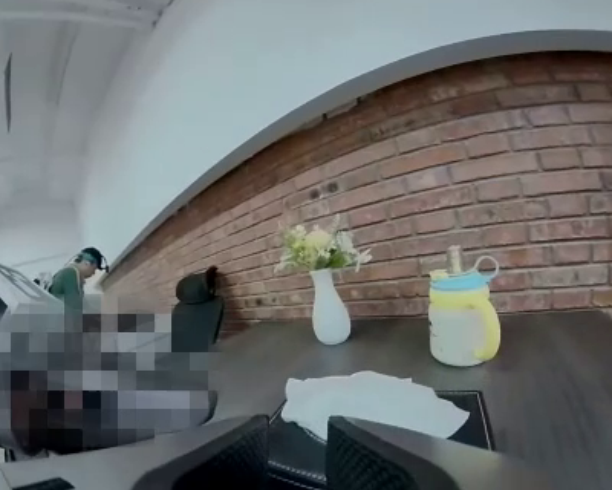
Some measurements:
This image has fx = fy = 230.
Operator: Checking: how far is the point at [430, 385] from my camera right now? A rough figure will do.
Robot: 12in.
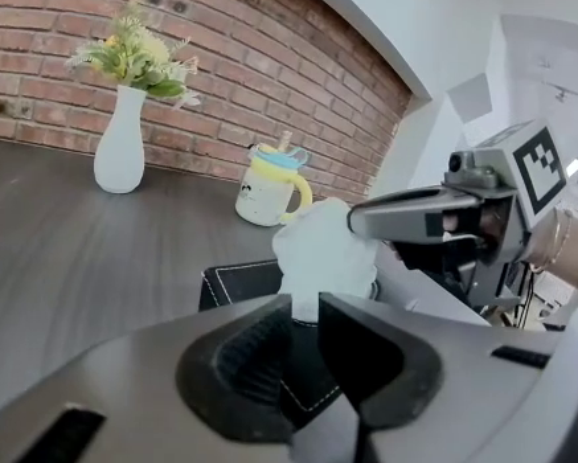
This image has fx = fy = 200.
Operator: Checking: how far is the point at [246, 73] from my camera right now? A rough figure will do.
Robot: 18in.
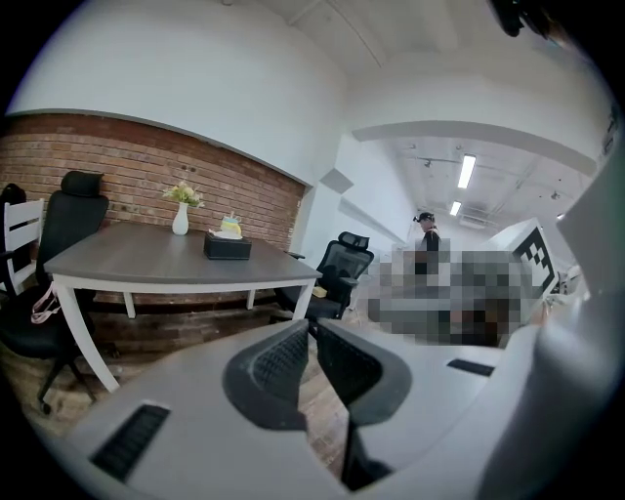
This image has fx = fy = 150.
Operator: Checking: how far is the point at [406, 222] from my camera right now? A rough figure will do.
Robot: 174in.
